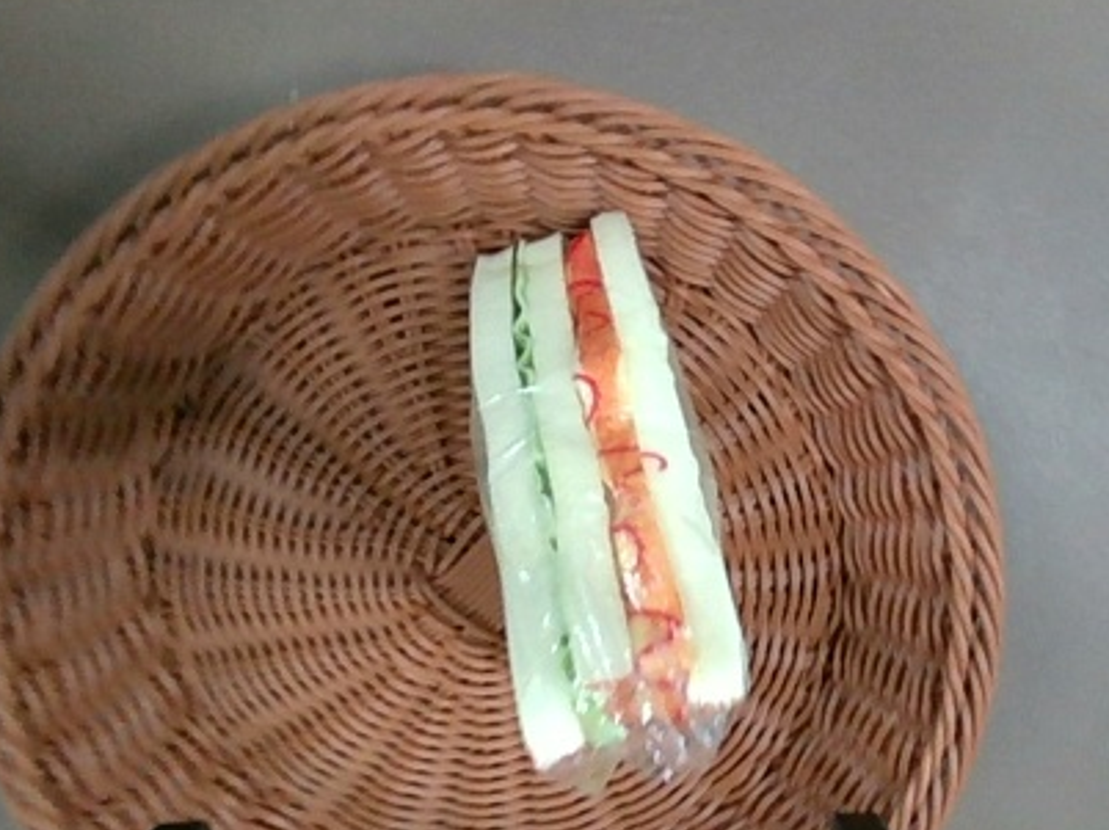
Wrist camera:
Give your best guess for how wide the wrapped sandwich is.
5.1 cm
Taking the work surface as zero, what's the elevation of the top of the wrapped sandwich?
13.4 cm
